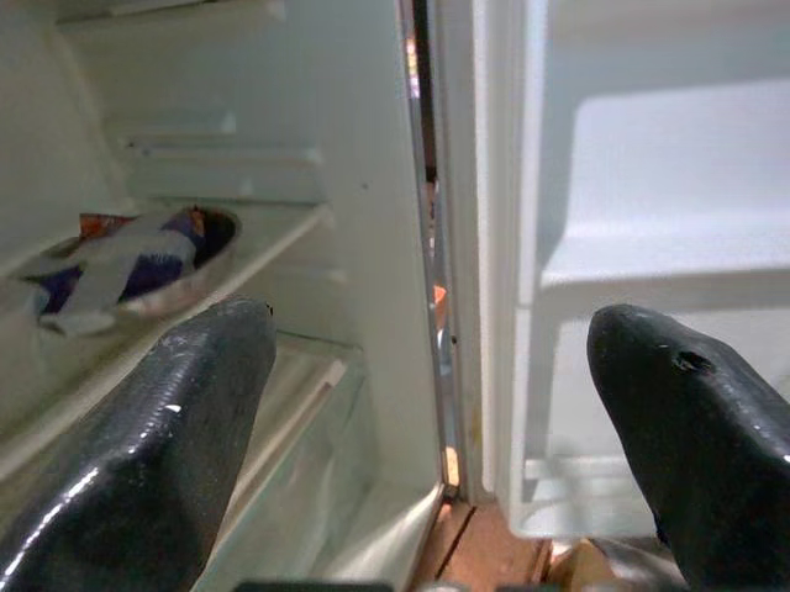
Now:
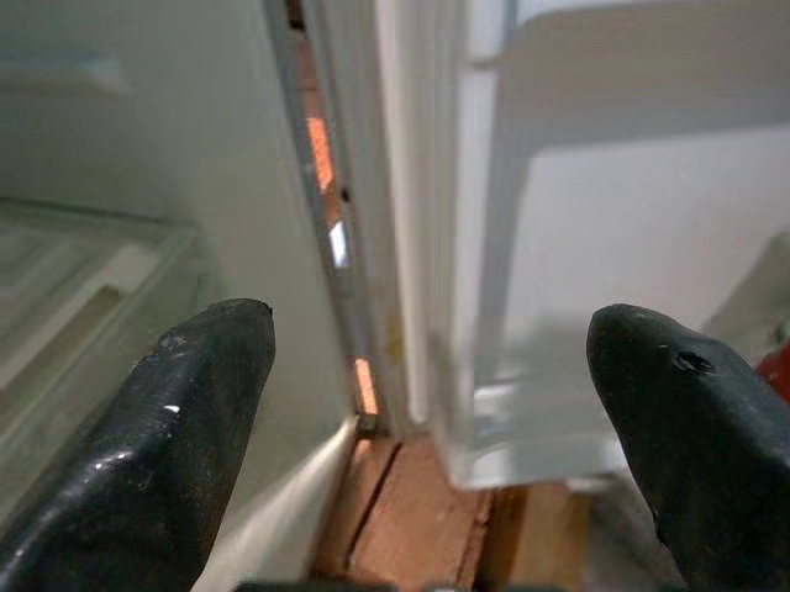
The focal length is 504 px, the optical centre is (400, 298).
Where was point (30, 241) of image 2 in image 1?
[283, 355]
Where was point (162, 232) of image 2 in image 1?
[346, 353]
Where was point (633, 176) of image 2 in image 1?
hidden
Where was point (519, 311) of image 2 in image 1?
[556, 414]
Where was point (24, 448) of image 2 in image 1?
[285, 464]
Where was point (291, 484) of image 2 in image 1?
[398, 526]
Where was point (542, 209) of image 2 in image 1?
[567, 352]
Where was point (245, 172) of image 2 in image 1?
[400, 325]
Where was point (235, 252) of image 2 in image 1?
[384, 366]
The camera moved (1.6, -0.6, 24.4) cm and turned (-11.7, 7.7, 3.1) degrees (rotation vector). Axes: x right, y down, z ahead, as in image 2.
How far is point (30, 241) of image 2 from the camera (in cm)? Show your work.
Match in image 1: (283, 355)
Lens distortion: small
Without the rotation = (283, 355) rotated by (11.7, -7.7, -3.1) degrees = (210, 260)
Shift in x = 210 - 30 = 180 px
Pixels from centre = 210 - 400 = -190 px
Depth = (focal length × move right - pixels from centre × move ahead) / shift = (504 × 1.6 - (-190) × 24.4) / 180 = (806.4 - (-4636)) / 180 = 5442.4 / 180 = 30.2 cm
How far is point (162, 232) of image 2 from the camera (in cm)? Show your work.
Match in image 1: (346, 353)
Lens distortion: small
Without the rotation = (346, 353) rotated by (11.7, -7.7, -3.1) degrees = (276, 254)
Shift in x = 276 - 162 = 114 px
Pixels from centre = 276 - 400 = -124 px
Depth = (focal length × move right - pixels from centre × move ahead) / shift = (504 × 1.6 - (-124) × 24.4) / 114 = (806.4 - (-3025.6)) / 114 = 3832 / 114 = 33.6 cm
